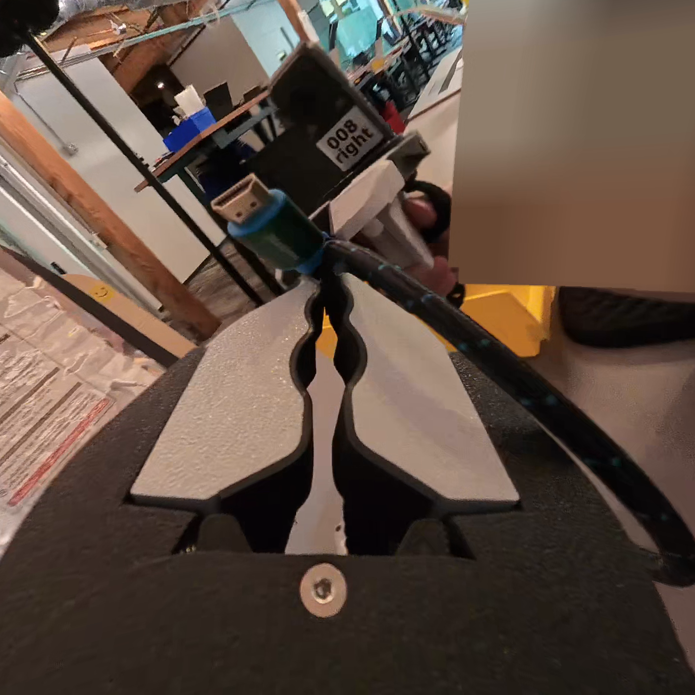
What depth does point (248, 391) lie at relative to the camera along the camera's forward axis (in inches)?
3.29

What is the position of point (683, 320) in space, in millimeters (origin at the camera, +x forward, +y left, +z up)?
(356, -287, 25)

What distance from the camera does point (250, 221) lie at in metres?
0.102

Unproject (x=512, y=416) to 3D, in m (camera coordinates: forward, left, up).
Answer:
(0.082, -0.032, -0.013)

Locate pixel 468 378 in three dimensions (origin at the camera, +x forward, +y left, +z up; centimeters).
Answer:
(9.0, -2.6, -0.6)

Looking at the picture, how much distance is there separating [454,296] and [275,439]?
0.727ft

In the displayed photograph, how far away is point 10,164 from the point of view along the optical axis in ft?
12.320

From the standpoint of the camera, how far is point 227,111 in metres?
2.729

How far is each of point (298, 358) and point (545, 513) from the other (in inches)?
2.19

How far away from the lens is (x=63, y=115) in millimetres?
4395

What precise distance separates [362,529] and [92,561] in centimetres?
35.4

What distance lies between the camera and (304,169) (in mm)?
1533

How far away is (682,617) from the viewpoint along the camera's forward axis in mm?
254

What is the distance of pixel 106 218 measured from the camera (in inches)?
106.29

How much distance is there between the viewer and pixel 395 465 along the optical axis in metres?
0.071

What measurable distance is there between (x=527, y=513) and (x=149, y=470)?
62mm

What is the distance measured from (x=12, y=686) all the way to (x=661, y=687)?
7.1 cm

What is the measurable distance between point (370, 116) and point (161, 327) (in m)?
0.371
